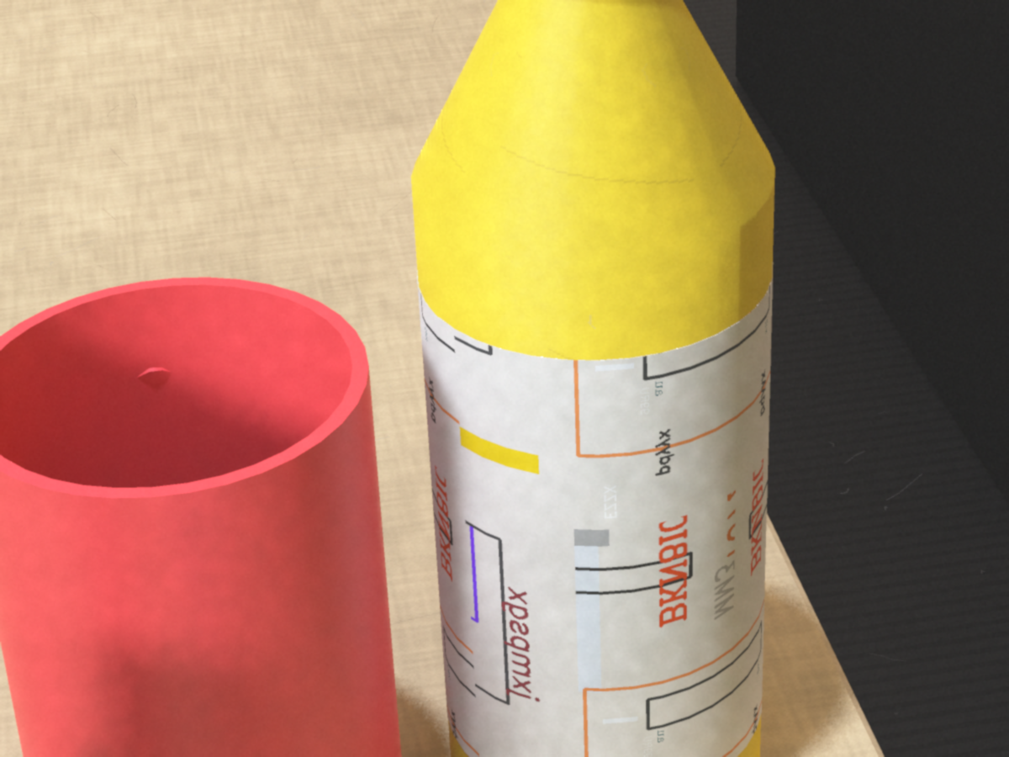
Give me the depth of the mug at (203,566). (Unit: inches) Just the number.
Answer: 15.8
please estimate depth for pixel (356,738)
(Unit: inches) Just the number.
Answer: 17.4
Pixel (60,485) and pixel (348,74): which is further from the camera?
Answer: pixel (348,74)
